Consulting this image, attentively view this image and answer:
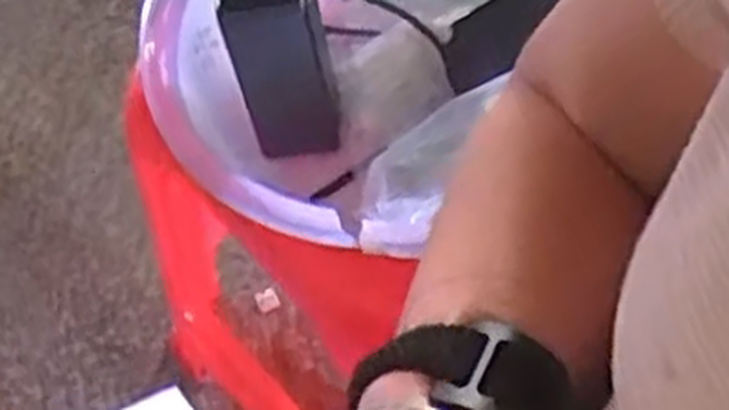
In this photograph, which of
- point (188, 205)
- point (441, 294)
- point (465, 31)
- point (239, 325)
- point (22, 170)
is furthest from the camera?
point (22, 170)

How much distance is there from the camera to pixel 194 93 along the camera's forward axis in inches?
26.76

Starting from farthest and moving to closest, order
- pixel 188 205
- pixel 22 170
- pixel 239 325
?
pixel 22 170 → pixel 239 325 → pixel 188 205

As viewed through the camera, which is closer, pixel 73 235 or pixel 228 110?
pixel 228 110

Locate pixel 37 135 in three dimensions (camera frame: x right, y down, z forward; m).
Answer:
(-0.392, -0.083, 1.365)

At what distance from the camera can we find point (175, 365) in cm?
122.9

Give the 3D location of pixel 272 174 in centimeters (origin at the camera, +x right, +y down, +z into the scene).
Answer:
(-5.7, -1.9, 69.8)

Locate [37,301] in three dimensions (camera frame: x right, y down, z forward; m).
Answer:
(-0.352, 0.104, 1.222)

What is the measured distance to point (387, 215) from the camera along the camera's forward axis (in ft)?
1.847

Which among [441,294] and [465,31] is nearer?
[441,294]

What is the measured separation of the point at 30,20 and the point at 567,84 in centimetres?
123.1

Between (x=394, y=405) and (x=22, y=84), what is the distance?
120.3cm

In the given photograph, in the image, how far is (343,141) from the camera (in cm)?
68.6

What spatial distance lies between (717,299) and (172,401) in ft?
0.606

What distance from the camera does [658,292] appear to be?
0.271 meters

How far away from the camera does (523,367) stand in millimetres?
305

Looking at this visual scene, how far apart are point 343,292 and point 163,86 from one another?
171 mm

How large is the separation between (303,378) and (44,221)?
0.365 m

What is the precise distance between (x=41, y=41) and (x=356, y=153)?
88.3cm

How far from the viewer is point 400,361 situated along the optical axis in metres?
0.311

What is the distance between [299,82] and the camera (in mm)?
644

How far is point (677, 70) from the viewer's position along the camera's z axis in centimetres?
33.2

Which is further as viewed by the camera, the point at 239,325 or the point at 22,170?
the point at 22,170
